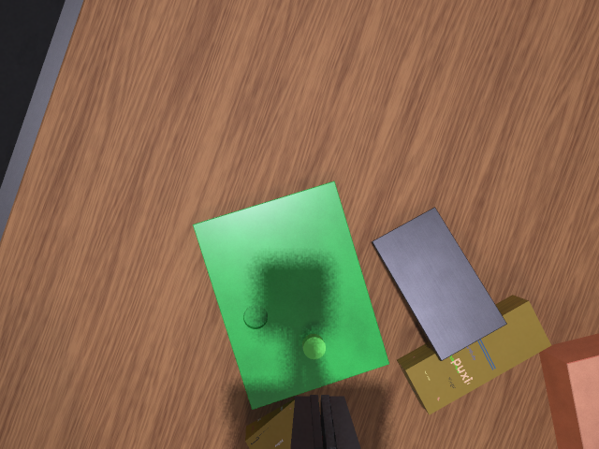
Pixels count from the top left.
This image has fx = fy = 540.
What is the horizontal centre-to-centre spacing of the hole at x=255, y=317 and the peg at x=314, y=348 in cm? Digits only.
4.7
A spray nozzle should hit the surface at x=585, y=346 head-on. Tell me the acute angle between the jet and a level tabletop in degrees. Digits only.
0
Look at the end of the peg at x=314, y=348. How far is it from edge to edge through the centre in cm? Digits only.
1.6
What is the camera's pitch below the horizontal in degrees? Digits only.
85
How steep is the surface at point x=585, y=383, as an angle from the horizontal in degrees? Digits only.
0
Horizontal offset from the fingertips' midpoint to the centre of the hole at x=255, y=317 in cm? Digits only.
3.3
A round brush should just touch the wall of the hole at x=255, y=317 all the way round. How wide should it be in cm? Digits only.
1.8
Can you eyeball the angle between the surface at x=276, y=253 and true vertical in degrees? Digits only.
90
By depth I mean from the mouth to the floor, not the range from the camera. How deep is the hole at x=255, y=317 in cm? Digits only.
0.6
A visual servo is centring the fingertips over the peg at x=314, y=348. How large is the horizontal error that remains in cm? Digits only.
5.3
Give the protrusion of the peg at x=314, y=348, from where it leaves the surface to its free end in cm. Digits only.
1.0
